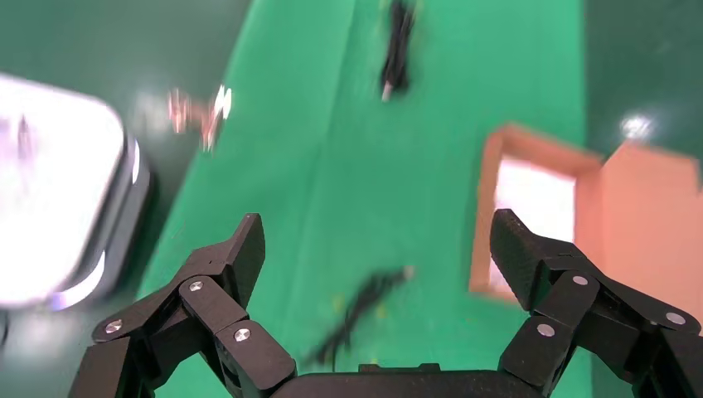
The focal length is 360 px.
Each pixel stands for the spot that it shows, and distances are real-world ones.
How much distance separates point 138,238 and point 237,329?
1.377 ft

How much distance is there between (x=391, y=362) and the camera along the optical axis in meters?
0.46

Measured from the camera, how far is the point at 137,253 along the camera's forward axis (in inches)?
16.81

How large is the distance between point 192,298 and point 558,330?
0.294 feet

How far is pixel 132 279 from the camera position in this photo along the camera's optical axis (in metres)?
0.42

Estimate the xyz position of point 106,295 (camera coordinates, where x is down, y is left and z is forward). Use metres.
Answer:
(0.105, 0.279, 0.404)

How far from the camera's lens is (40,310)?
0.38 meters

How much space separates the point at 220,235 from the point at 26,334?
21.5 cm

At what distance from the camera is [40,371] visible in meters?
0.37

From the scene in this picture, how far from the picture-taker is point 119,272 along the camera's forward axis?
41.0 cm

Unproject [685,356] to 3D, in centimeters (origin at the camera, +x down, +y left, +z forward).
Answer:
(3.3, -7.2, 7.8)

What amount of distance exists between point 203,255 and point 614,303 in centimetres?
12.1

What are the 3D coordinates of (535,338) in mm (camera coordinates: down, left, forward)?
(30, -40, 78)

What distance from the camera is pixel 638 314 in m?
0.09

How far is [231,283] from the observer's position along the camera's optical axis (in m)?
0.11

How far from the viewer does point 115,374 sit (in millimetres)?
73
